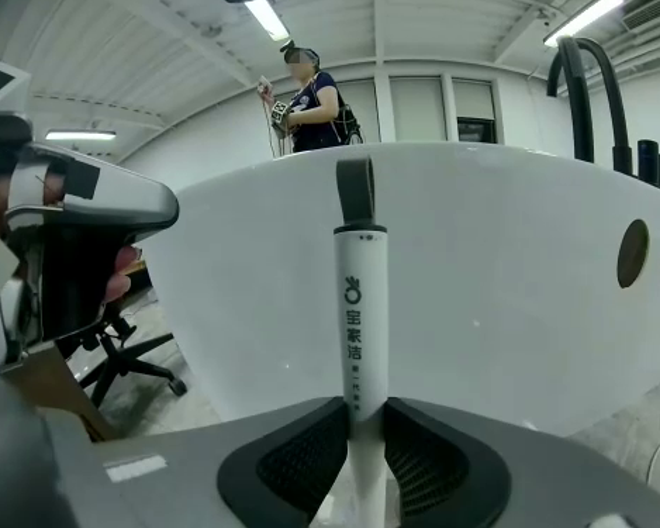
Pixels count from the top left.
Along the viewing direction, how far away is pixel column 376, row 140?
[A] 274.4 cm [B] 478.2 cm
A
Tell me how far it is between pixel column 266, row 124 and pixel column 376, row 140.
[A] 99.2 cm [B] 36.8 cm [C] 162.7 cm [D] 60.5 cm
C
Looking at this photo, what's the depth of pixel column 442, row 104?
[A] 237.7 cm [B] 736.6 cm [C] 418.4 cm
A
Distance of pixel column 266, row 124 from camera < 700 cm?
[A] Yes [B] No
A
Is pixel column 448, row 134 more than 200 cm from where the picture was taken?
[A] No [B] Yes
B
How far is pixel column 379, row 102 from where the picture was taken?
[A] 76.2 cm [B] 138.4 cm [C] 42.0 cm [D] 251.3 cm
D
